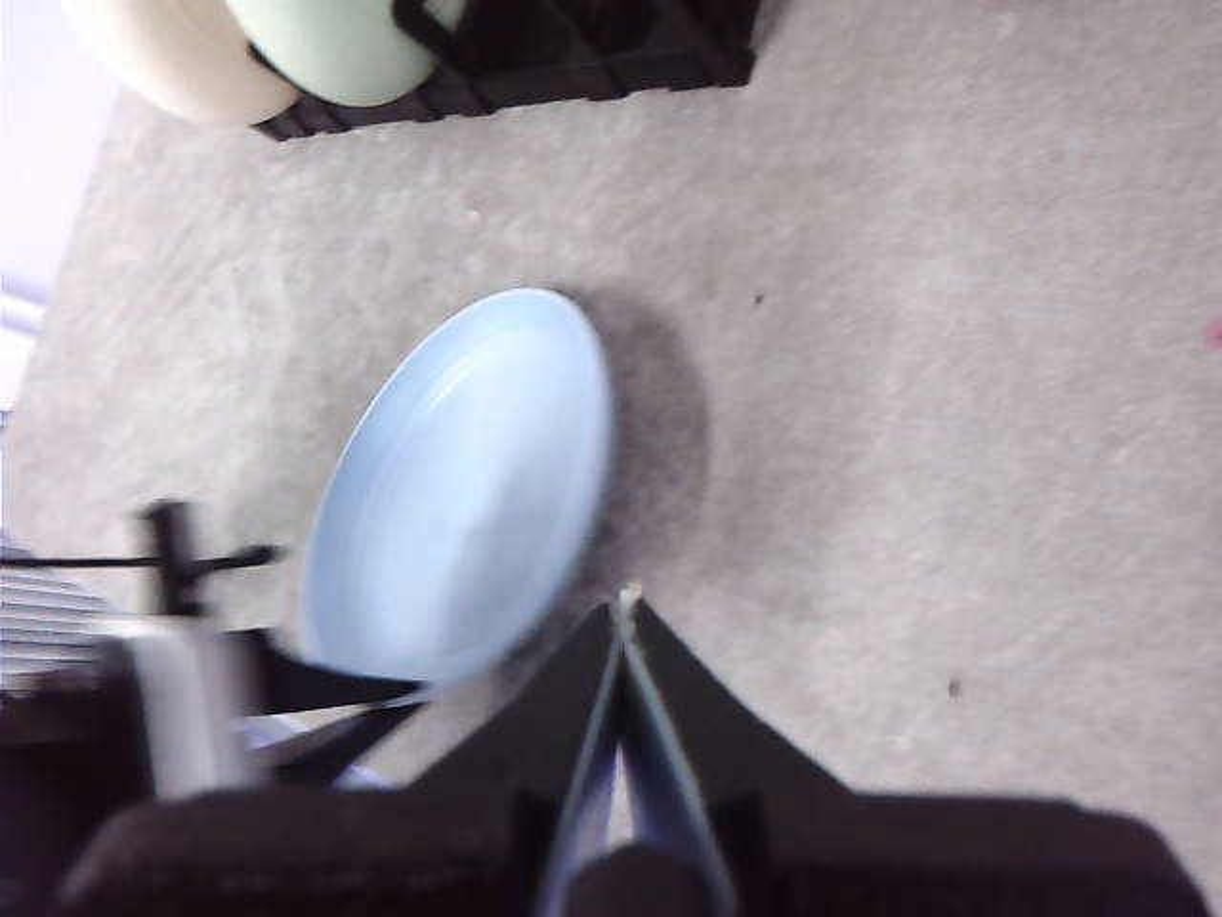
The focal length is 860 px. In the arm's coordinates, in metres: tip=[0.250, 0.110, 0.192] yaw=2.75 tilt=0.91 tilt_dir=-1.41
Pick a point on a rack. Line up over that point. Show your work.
Rack: pixel (571, 48)
Going straight down, the gripper lands at: (945, 712)
Gap right in the picture: about -0.125 m
Gap up in the picture: about 0.306 m
Picture right, in the arm's axes = (cos(yaw), sin(yaw)) = (cos(2.75), sin(2.75)) = (-0.924, 0.382)
Picture up, in the arm's axes = (-sin(yaw), cos(yaw)) = (-0.382, -0.924)
Move = gap right * picture right + gap up * picture up = -0.125 * (-0.924, 0.382) + 0.306 * (-0.382, -0.924) = (-0.001, -0.330) m
New position = tip + move = (0.250, 0.110) + (-0.001, -0.330) = (0.249, -0.220) m
Length of the move = sqrt((-0.001)^2 + (-0.330)^2) = 0.330 m
Lined up before moving (within 0.02 m)? 0.330 >= 0.02, so no
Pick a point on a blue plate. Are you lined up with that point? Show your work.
Blue plate: pixel (468, 478)
Going straight down, the gripper lands at: (945, 712)
Gap right in the picture: about -0.219 m
Gap up in the picture: about 0.119 m
Picture right, in the arm's axes = (cos(yaw), sin(yaw)) = (cos(2.75), sin(2.75)) = (-0.924, 0.382)
Picture up, in the arm's axes = (-sin(yaw), cos(yaw)) = (-0.382, -0.924)
Move = gap right * picture right + gap up * picture up = -0.219 * (-0.924, 0.382) + 0.119 * (-0.382, -0.924) = (0.157, -0.194) m
New position = tip + move = (0.250, 0.110) + (0.157, -0.194) = (0.407, -0.084) m
Length of the move = sqrt(0.157^2 + (-0.194)^2) = 0.250 m
Lined up (within 0.02 m)? 0.250 >= 0.02, so no
